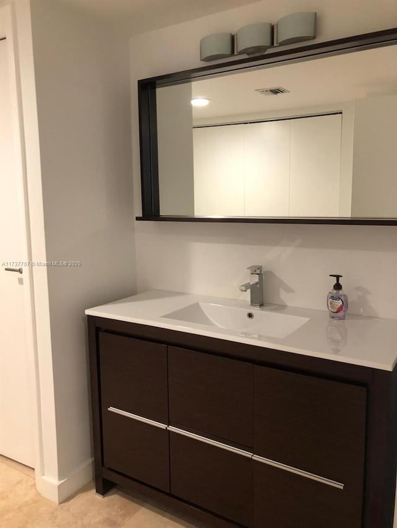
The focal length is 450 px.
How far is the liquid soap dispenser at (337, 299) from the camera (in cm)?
178.8
